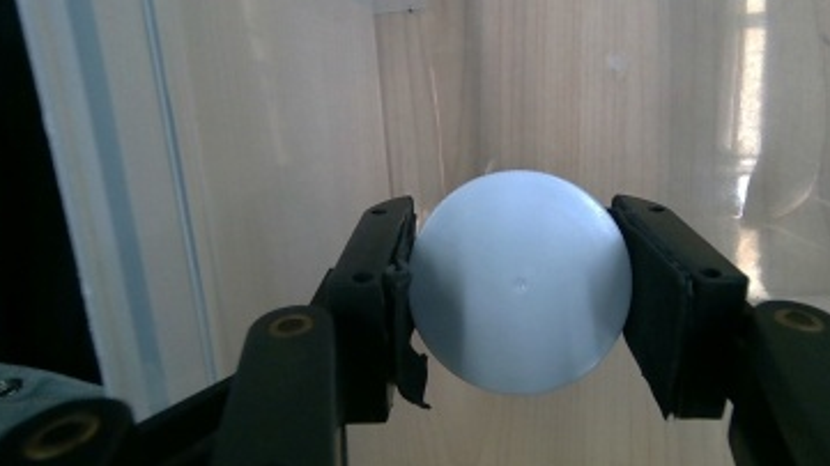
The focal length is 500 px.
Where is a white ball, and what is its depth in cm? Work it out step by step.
Pixel: (520, 262)
Edge pixels: (520, 173), (520, 391)
Size in the image = 391 - 173 = 218 px
True size: about 3.9 cm
Depth = focal length * true size / size in the image = 500 * 3.9 / 218 = 8.9 cm
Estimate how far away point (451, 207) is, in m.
0.091
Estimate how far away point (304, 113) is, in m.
0.152
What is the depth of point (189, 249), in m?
0.166
